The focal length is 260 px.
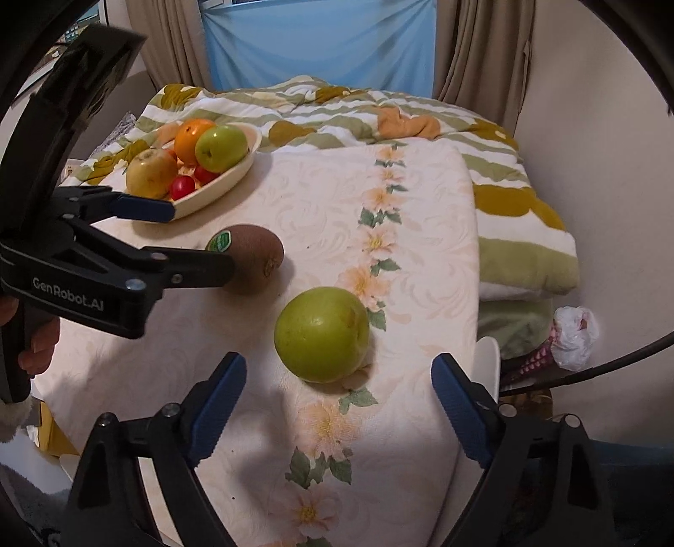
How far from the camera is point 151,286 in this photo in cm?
7.1

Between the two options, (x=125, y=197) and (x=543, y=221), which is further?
(x=543, y=221)

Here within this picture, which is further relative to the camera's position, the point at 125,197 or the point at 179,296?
the point at 179,296

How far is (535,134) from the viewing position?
66.8cm

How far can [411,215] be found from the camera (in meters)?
0.220

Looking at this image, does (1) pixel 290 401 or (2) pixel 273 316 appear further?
(2) pixel 273 316

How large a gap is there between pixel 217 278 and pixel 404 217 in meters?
0.165

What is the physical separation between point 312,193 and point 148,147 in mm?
1018

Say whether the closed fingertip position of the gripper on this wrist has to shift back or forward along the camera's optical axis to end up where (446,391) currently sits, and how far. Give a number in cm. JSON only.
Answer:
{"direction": "back", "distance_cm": 3.5}

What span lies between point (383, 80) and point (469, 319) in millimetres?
1479

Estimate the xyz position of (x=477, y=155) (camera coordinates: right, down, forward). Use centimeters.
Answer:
(40.5, -38.3, 59.6)

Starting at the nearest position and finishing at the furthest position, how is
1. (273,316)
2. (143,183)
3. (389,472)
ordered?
(389,472), (273,316), (143,183)

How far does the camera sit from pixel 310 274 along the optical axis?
192 mm

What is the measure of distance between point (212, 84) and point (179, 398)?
1732 mm

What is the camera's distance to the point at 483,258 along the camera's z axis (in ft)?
1.181

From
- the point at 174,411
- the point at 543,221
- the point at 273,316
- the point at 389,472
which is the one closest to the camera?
the point at 174,411

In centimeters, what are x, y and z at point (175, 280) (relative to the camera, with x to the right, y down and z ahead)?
(-6.9, -0.3, 9.5)

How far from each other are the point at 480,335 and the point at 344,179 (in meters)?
0.400

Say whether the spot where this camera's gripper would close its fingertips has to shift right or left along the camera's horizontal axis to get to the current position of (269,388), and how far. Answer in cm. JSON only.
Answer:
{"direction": "left", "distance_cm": 4.3}

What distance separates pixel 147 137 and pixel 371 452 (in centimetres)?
122.9

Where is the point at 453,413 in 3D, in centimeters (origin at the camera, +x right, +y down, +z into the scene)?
(4.5, 4.9, 8.6)

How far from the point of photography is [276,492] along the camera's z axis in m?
0.113

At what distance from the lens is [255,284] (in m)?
0.164

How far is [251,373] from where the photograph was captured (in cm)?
15.4

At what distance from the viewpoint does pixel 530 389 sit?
423 mm

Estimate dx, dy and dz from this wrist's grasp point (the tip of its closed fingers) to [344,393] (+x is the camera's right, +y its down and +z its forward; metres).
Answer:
(0.003, 0.027, 0.016)

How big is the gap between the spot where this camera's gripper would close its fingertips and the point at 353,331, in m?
0.020
